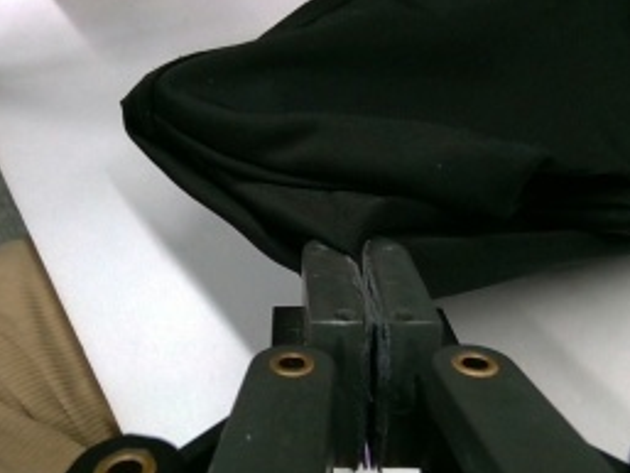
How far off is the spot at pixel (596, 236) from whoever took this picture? 5.6 in
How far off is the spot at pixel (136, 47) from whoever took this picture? 10.3 in
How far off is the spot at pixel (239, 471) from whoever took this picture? 2.0 in
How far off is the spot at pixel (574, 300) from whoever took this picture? 6.6 in
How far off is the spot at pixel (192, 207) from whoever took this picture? 7.9 in
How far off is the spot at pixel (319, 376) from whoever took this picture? 2.7 in
